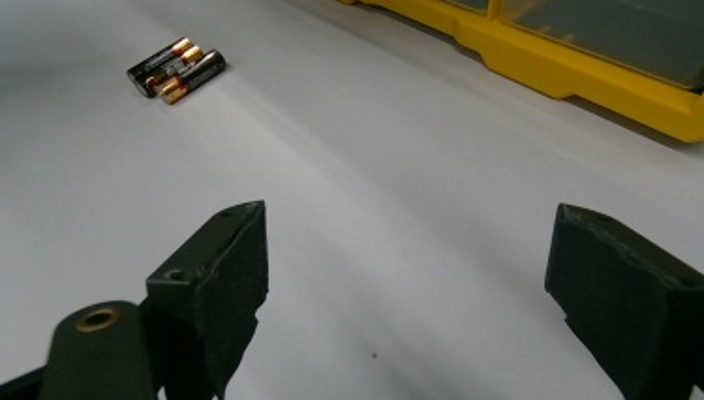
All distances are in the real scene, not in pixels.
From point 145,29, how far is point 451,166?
0.298 metres

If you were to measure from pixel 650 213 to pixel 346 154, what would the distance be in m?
0.145

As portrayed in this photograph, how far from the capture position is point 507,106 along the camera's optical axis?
0.230 metres

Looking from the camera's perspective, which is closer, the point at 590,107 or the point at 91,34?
the point at 590,107

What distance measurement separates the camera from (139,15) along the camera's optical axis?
369mm

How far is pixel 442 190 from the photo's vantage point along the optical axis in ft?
0.644

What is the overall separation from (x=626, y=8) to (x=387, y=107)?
128mm

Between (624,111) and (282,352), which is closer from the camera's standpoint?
(282,352)

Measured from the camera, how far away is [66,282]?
0.627 ft

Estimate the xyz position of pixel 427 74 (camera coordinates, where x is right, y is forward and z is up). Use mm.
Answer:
(48, 259, 81)

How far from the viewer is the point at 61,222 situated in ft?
0.709

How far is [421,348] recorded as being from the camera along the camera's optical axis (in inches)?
5.90

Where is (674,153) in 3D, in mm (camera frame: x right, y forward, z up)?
(159, 192, 23)

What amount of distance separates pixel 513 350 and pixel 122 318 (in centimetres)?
12.9

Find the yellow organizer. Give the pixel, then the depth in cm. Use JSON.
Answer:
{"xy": [571, 74], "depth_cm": 21.3}

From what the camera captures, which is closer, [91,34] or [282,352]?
[282,352]

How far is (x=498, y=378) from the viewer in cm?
14.0

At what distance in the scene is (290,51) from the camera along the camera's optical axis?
0.975 ft
